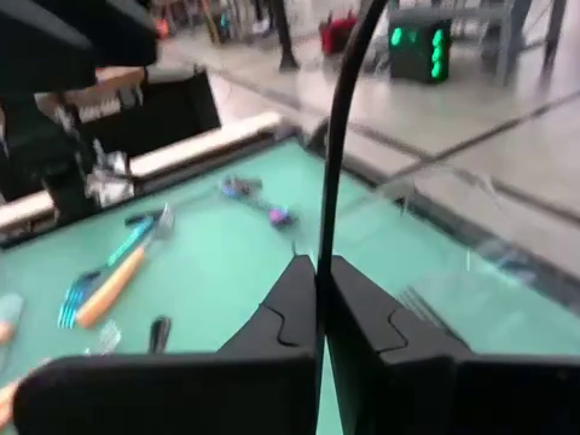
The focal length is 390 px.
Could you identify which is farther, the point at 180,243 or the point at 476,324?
the point at 180,243

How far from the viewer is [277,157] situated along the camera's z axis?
648 mm

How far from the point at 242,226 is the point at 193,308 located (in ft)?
0.455

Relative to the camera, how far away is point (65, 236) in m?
0.561

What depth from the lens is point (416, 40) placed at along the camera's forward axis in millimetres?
3266

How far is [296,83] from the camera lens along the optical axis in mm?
3998

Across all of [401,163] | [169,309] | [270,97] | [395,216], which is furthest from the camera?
[270,97]

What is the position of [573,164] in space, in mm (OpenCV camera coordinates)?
(1425, -265, 2006)

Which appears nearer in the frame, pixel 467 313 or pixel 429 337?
pixel 429 337

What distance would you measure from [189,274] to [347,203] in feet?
0.696

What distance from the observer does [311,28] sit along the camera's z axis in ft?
16.481

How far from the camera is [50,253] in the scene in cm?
53.1

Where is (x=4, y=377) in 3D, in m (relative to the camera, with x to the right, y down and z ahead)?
(-0.271, 0.152, 0.361)

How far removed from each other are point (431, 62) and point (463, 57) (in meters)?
0.729

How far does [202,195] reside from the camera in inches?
23.15

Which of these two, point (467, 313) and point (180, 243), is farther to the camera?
point (180, 243)

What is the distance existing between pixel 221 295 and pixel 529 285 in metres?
0.284

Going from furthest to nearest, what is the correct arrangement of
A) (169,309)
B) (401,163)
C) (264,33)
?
(264,33), (401,163), (169,309)

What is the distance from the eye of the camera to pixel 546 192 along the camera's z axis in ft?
6.095

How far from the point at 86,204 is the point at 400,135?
2368 mm

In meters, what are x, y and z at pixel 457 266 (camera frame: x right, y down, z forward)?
(0.158, 0.046, 0.376)

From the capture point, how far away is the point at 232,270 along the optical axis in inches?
17.12

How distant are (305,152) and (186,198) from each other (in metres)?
0.203
